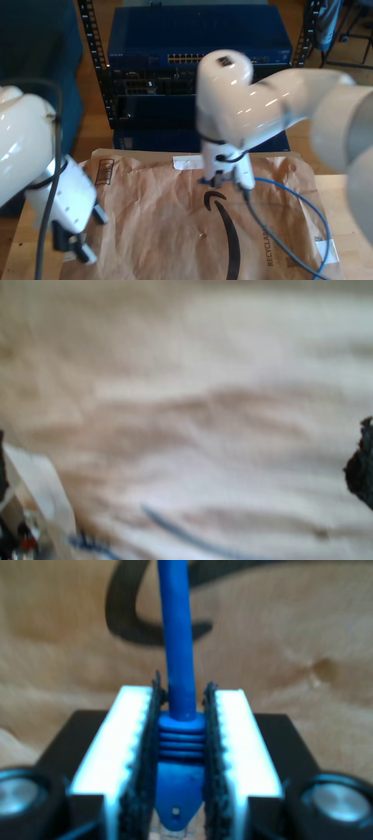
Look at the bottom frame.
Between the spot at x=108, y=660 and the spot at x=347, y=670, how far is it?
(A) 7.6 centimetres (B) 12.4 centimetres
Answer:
B
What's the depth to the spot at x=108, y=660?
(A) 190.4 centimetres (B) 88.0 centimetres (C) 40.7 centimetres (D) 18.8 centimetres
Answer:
D
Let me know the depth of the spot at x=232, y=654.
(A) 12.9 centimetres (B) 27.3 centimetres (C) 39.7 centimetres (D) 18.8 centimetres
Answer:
D
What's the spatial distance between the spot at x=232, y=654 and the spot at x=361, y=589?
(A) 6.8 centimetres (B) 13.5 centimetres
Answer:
A
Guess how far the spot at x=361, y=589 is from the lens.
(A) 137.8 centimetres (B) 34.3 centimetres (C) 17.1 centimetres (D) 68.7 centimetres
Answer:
C
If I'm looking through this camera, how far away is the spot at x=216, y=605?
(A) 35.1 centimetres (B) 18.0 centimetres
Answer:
B
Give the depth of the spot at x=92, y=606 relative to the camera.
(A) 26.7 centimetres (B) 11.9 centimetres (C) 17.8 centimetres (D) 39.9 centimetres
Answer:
C
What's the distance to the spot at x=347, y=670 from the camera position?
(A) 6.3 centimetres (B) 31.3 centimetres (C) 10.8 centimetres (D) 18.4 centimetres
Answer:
D
